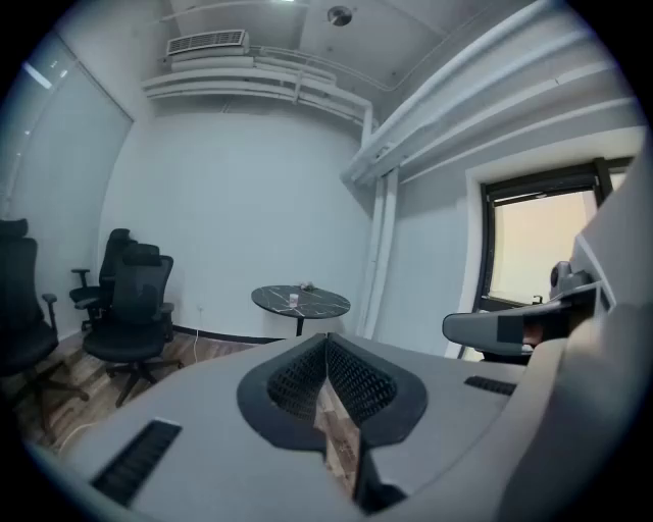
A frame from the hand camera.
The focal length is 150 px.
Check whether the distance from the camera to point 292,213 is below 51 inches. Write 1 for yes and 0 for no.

0

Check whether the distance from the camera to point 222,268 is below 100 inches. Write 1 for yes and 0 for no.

1

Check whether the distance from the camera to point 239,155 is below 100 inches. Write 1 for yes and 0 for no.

1

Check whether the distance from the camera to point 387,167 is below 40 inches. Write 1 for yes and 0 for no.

0

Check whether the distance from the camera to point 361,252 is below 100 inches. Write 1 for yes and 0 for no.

1

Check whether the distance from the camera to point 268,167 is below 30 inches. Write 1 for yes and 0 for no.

0

